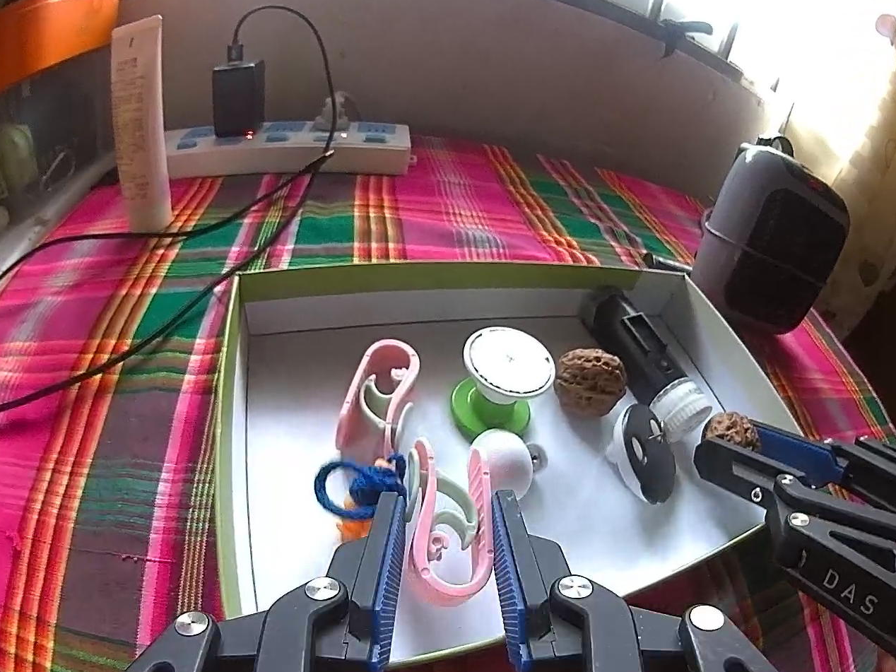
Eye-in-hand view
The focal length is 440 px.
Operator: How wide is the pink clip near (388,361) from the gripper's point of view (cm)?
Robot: ~2.2 cm.
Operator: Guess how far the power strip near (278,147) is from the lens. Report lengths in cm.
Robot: ~28.8 cm.
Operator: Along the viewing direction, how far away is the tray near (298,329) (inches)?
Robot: ~7.3 in.
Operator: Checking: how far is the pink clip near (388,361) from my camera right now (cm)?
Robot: ~16.6 cm.
